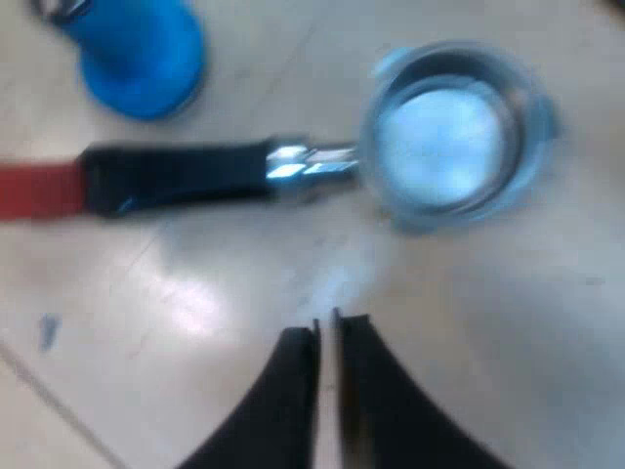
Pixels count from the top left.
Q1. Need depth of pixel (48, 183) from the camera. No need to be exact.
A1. approximately 22 centimetres

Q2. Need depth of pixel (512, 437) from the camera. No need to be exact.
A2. approximately 22 centimetres

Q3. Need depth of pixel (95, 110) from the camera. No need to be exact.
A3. approximately 24 centimetres

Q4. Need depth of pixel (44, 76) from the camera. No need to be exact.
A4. approximately 25 centimetres

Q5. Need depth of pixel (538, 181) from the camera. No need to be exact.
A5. approximately 22 centimetres

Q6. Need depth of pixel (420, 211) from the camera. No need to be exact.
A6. approximately 21 centimetres

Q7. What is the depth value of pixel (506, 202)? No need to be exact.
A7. approximately 20 centimetres

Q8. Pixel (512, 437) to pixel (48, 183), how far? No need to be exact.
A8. approximately 19 centimetres

